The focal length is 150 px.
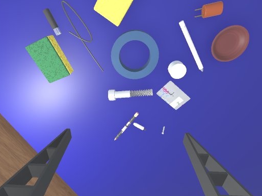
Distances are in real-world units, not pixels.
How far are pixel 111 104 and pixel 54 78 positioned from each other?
176 mm

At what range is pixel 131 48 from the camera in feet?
1.258

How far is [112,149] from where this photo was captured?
1.842ft

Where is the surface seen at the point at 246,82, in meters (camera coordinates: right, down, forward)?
(0.306, -0.040, 0.423)

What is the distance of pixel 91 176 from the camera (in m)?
0.649

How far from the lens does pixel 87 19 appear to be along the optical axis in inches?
13.90

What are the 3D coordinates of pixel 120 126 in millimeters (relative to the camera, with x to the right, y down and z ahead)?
(-37, 98, 508)

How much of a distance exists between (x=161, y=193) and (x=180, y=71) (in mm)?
589

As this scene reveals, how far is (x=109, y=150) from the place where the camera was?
563 millimetres

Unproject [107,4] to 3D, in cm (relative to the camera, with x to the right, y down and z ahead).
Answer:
(-4.9, -19.1, 31.3)

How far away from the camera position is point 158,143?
541 mm

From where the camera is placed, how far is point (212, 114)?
0.476 metres

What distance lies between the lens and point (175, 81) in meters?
0.424

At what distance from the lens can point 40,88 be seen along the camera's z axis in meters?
0.442

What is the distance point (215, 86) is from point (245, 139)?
9.59 inches
